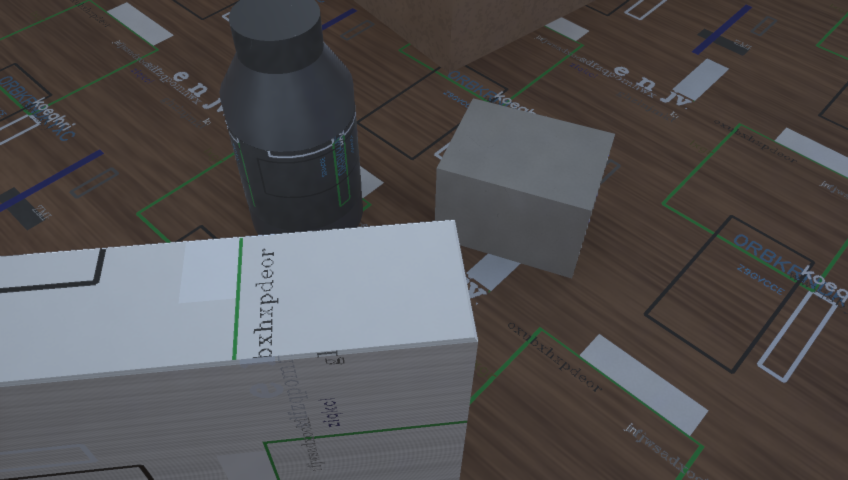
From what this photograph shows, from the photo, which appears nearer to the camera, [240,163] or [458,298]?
[458,298]

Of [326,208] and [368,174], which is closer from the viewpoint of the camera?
[326,208]

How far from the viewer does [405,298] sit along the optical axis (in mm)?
170

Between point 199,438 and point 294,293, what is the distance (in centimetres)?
4.9

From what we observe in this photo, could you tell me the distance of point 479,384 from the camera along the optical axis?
25.9 cm

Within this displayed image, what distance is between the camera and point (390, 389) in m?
0.176

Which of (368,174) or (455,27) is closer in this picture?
(368,174)

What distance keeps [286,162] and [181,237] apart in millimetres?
75

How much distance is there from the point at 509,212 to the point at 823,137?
0.181 metres

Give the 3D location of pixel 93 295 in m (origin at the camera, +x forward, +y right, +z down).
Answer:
(0.169, -0.078, 0.013)

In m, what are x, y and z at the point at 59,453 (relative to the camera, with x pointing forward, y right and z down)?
(0.182, -0.093, 0.054)

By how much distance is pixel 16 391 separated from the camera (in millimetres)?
156

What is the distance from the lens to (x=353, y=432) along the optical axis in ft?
0.630

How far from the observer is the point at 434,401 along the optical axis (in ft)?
0.603

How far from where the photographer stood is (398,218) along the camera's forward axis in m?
0.310

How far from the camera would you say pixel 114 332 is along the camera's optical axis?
0.533 ft

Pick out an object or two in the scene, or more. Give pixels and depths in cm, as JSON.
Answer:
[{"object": "block", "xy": [521, 185], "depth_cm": 26.6}]
